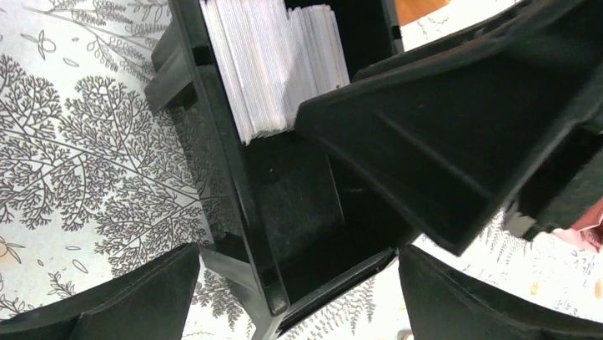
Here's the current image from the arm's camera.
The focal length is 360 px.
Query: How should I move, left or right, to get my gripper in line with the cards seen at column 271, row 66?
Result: left
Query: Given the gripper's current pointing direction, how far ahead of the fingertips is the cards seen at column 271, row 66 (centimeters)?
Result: 5.4 centimeters
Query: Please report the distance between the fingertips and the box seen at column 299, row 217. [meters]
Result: 0.098 meters
